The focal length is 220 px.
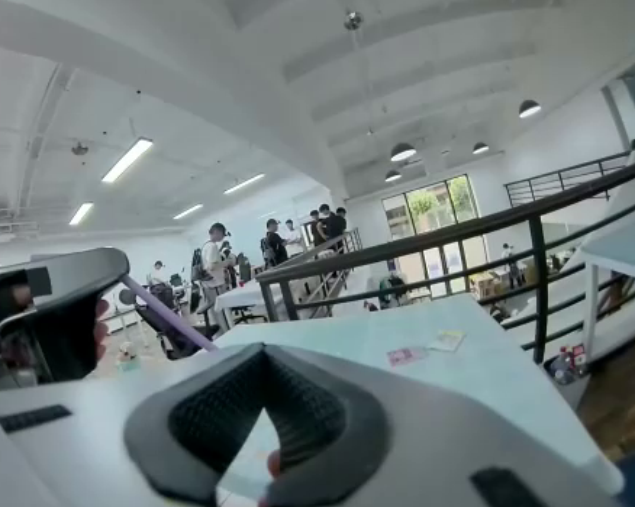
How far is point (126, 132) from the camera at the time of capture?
2291mm

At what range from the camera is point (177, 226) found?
5392mm

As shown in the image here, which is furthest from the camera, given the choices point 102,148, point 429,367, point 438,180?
point 438,180

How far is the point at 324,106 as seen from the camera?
3.872 m

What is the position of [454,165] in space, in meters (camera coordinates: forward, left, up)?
(5.776, -4.012, 2.412)

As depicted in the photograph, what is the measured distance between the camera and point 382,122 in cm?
496.1

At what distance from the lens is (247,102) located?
4.621 feet

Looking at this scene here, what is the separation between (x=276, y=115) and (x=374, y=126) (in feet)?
12.871

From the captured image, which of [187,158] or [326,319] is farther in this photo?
[187,158]

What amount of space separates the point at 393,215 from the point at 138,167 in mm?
6342

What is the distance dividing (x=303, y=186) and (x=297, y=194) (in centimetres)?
26.6

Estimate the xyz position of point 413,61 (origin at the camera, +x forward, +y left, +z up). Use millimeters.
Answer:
(3091, -1890, 3322)

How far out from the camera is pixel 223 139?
3796mm

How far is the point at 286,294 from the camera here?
1277mm

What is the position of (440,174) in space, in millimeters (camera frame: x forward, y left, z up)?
(5858, -3544, 2162)

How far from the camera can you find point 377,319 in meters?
0.893

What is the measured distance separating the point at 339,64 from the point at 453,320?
12.319 ft

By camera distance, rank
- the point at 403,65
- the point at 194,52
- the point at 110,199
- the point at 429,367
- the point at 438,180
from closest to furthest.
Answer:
the point at 429,367, the point at 194,52, the point at 403,65, the point at 110,199, the point at 438,180

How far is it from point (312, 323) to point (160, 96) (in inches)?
57.10

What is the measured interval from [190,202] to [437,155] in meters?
7.257

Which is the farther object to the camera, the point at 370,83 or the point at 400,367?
the point at 370,83

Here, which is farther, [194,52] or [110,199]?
[110,199]

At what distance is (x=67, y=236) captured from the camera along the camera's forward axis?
2.769 m
